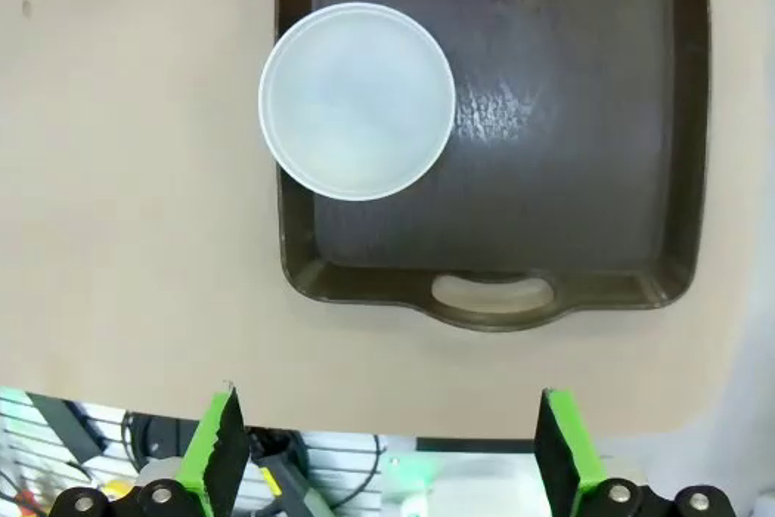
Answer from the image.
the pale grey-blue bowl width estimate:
0.12 m
